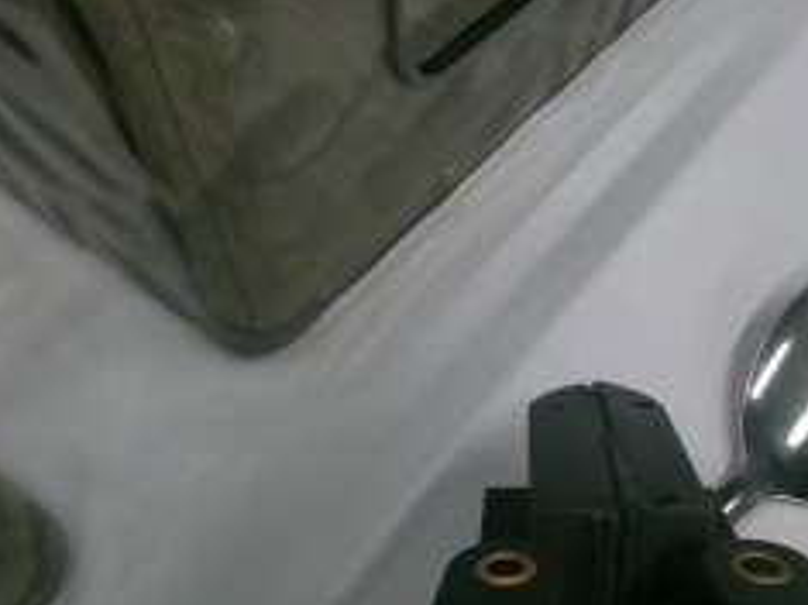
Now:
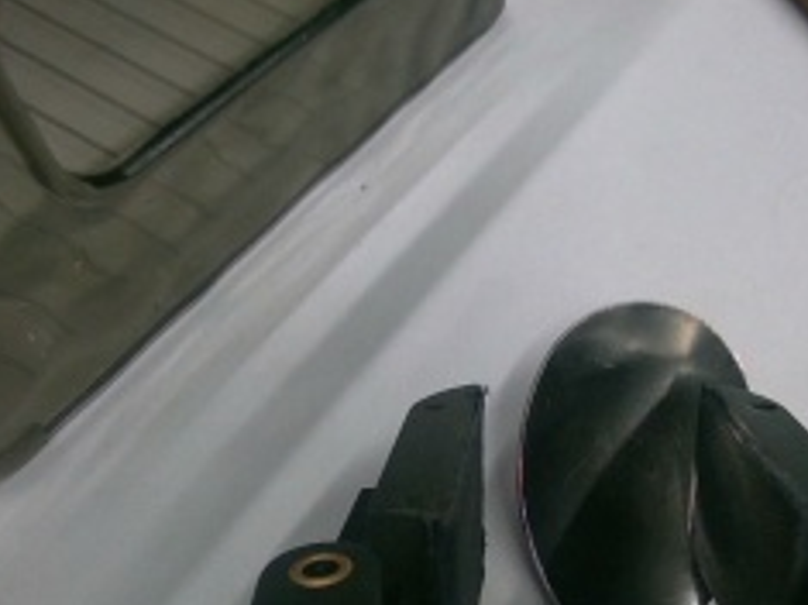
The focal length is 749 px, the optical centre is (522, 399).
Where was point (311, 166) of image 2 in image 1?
[539, 91]
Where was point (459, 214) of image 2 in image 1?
[665, 146]
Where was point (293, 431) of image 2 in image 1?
[535, 324]
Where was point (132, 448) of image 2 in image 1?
[393, 329]
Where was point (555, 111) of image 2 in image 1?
[744, 60]
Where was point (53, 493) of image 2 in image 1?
[328, 362]
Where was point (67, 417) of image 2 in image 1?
[337, 296]
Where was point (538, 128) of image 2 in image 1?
[730, 74]
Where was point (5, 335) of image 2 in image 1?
[328, 203]
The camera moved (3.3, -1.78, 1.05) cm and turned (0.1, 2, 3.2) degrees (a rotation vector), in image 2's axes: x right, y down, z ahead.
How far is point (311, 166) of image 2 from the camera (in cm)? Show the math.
In image 1: (539, 91)
Lens distortion: small
Corrected for the turn = (539, 91) rotated by (-0.1, -2, -3.2) degrees = (496, 93)
Shift in x = 496 - 311 = 185 px
Pixels from centre = 496 - 522 = -26 px
Depth = (focal length * move right - pixels from centre * move ahead) / shift = (749 * 3.3 - (-26) * 1.05) / 185 = (2471.7 - (-27.3)) / 185 = 2499 / 185 = 13.5 cm
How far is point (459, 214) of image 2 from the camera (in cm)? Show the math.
In image 1: (665, 146)
Lens distortion: small
Corrected for the turn = (665, 146) rotated by (-0.1, -2, -3.2) degrees = (624, 142)
Shift in x = 624 - 459 = 165 px
Pixels from centre = 624 - 522 = 102 px
Depth = (focal length * move right - pixels from centre * move ahead) / shift = (749 * 3.3 - 102 * 1.05) / 165 = (2471.7 - 107.1) / 165 = 2364.6 / 165 = 14.3 cm
